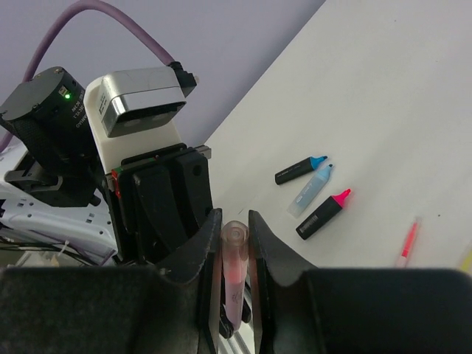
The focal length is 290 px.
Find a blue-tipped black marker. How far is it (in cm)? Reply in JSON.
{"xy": [310, 164], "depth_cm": 47.9}
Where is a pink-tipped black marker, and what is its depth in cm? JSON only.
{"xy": [333, 204], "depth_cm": 41.4}
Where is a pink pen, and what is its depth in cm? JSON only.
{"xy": [234, 234], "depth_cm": 12.6}
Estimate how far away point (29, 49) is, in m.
0.552
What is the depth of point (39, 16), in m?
0.539
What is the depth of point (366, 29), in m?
0.588
